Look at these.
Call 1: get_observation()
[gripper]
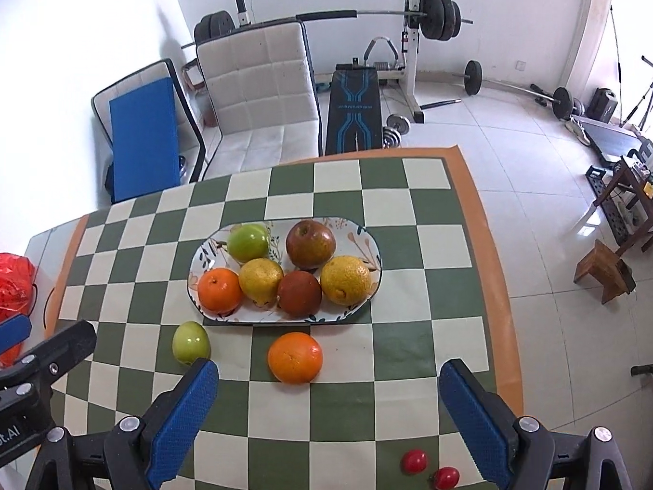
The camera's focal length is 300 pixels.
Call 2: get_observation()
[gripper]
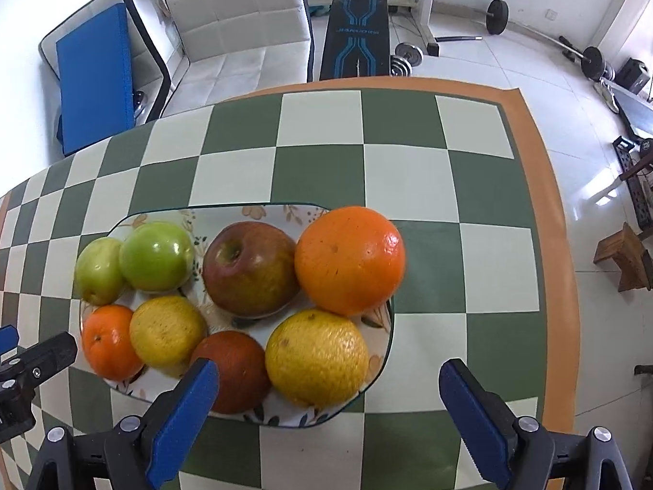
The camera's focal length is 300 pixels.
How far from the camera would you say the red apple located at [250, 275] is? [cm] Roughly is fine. 17cm
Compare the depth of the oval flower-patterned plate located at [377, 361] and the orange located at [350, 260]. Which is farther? The oval flower-patterned plate
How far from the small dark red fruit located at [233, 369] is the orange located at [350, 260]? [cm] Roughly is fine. 9cm
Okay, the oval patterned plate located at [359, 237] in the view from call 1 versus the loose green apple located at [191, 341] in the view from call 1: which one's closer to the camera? The loose green apple
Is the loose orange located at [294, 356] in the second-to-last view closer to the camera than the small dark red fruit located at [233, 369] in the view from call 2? No
